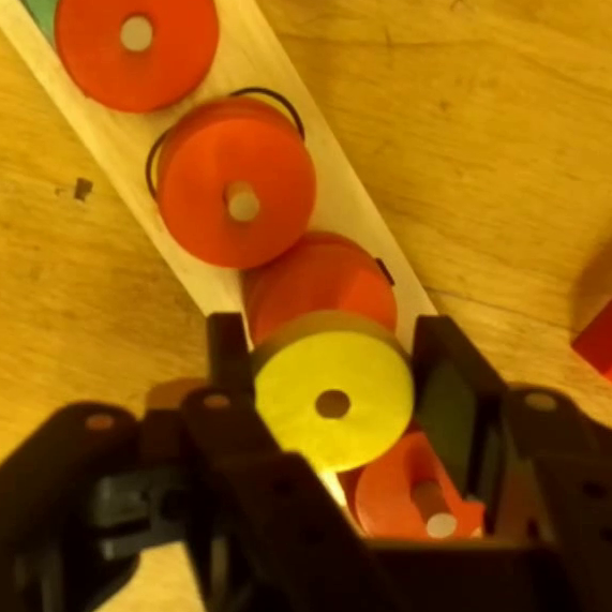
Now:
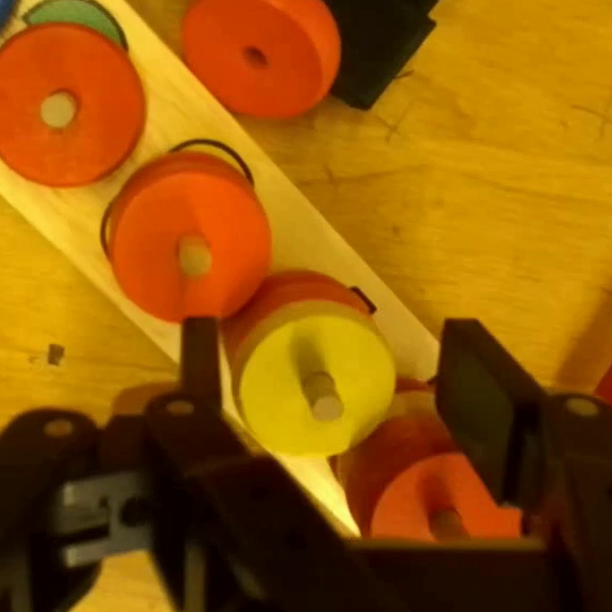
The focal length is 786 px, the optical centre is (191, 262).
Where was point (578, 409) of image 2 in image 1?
on the gripper
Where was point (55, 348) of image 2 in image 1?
[82, 183]
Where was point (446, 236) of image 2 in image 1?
[493, 119]
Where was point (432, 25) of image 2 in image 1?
out of view
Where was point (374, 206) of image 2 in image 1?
[426, 77]
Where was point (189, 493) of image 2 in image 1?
on the gripper
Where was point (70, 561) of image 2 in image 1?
on the gripper
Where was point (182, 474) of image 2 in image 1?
on the gripper
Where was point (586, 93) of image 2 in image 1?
out of view
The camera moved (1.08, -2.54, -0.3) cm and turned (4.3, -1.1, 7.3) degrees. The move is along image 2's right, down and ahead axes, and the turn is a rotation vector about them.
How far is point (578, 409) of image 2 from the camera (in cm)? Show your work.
Same point in image 1: it moves with the camera, so can't triangulate
Estimated depth ≈ 13.1 cm
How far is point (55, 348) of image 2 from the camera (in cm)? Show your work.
Same point in image 1: (82, 183)
Lens distortion: small
Corrected for the turn = (82, 183) rotated by (-4.3, 1.1, -7.3) degrees = (92, 256)
Disparity in y = 256 - 348 = -92 px
Pixels from centre = 256 - 262 = -6 px
Depth = (focal length * move down - pixels from centre * move ahead) / disparity = (786 * (-2.54) - (-6) * (-0.3)) / (-92) = (-1996.44 - 1.8) / (-92) = -1998.24 / (-92) = 21.7 cm
